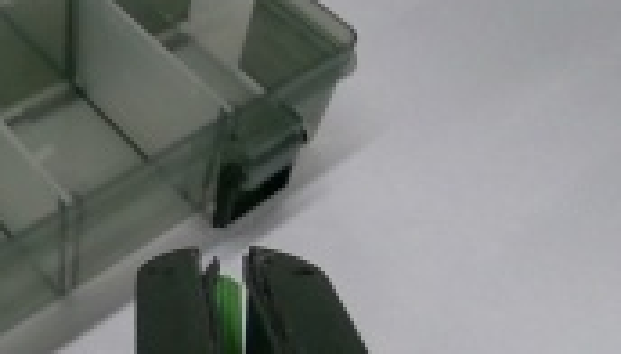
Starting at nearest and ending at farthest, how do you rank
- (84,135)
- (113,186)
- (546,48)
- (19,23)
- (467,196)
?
(113,186), (19,23), (84,135), (467,196), (546,48)

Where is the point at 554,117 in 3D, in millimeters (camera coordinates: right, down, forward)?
(79, -19, 290)

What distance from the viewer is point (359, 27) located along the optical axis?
0.296 meters

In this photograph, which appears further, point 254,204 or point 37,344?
point 254,204

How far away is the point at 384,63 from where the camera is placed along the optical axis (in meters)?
0.286

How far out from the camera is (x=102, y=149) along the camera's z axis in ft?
0.749

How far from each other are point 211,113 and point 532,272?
4.23 inches

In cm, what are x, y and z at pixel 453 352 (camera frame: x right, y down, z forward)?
(3.7, 4.7, 21.7)

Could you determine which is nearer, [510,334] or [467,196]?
[510,334]

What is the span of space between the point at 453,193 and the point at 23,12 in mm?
138

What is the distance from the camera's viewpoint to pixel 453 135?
10.70 inches

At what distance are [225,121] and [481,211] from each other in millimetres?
96

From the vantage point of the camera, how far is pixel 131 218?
187 millimetres

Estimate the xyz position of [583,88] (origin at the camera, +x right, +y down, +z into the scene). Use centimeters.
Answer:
(9.2, -2.9, 30.5)

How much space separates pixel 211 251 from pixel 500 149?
10.7 centimetres

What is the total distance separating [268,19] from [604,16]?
0.508ft

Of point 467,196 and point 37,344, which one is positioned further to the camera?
point 467,196

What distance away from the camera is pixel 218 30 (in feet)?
0.845

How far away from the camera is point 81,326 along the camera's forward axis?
19.0 centimetres

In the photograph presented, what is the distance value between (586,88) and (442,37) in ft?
0.173

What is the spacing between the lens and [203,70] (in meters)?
0.262

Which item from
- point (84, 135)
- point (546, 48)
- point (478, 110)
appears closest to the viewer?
point (84, 135)

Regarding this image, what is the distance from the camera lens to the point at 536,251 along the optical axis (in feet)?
0.816
